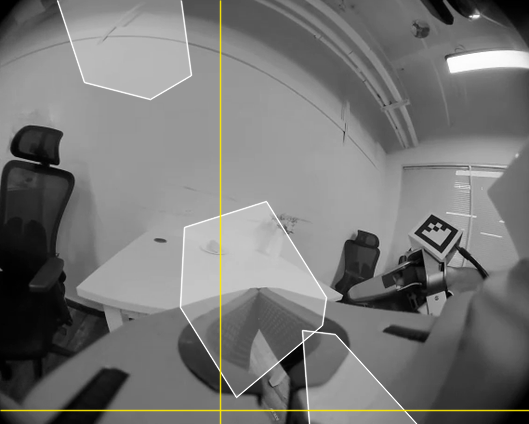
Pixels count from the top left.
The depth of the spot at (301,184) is 1168 mm.
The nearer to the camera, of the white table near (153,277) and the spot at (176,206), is the white table near (153,277).
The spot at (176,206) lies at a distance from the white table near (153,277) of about 516 mm.
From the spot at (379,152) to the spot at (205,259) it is 2869 mm.
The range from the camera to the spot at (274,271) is 690 mm.
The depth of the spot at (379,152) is 1927 mm.
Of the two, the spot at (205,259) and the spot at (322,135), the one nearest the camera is the spot at (205,259).
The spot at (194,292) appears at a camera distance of 344 mm.
